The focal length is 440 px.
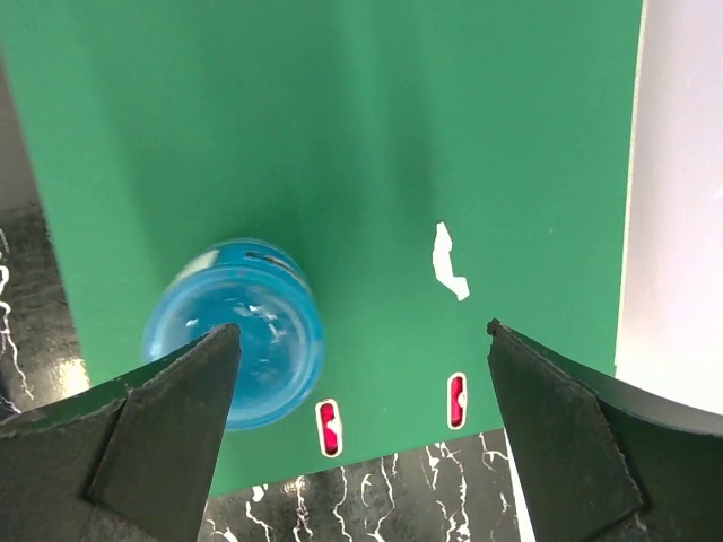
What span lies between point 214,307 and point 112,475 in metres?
0.084

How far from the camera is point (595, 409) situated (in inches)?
3.15

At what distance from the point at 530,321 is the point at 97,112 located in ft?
0.817

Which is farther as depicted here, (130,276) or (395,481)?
(395,481)

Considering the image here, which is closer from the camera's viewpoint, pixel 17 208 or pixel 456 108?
pixel 456 108

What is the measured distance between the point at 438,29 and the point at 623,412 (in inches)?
7.84

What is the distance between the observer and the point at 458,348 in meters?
0.261

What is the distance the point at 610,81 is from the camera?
0.243m

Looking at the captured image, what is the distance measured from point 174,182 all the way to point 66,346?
0.577ft

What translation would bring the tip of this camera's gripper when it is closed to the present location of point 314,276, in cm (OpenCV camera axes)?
(-2.5, -1.9, 8.0)

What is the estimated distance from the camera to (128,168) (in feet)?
0.644

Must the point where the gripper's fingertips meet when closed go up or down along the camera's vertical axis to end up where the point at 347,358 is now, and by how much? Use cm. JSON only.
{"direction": "down", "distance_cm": 2.7}

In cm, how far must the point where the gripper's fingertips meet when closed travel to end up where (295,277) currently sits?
4.1

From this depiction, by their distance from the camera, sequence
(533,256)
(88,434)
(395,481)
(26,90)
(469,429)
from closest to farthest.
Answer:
1. (88,434)
2. (26,90)
3. (533,256)
4. (469,429)
5. (395,481)

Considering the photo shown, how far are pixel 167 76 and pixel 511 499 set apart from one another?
404 mm

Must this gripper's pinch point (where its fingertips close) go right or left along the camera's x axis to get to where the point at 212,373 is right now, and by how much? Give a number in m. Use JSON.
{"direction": "left", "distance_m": 0.041}

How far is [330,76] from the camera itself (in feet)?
0.677

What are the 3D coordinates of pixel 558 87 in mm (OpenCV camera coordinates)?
(103, -101, 236)

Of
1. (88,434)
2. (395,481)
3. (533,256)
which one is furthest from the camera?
(395,481)

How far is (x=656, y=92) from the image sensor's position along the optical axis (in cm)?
26.6

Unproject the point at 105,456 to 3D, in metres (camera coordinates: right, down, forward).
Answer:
(-0.044, 0.030, 0.074)

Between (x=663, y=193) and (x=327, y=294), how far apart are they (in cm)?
22.0

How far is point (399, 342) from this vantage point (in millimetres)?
251

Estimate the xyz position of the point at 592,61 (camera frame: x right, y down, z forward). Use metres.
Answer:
(0.123, -0.116, 0.237)

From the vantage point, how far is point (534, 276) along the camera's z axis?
0.854ft

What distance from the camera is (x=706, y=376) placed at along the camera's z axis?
10.79 inches
